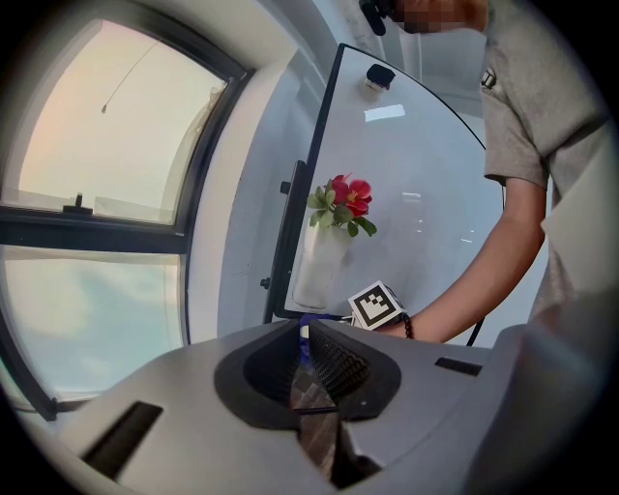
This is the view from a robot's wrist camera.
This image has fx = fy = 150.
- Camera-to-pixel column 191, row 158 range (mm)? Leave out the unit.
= 424
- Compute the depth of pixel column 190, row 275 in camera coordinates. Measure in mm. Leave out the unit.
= 470
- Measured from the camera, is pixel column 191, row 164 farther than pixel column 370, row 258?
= yes
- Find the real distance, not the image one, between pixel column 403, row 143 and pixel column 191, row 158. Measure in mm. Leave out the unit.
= 728
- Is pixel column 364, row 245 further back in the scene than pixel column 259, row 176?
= no
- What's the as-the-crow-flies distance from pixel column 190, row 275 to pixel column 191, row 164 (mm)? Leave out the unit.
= 428
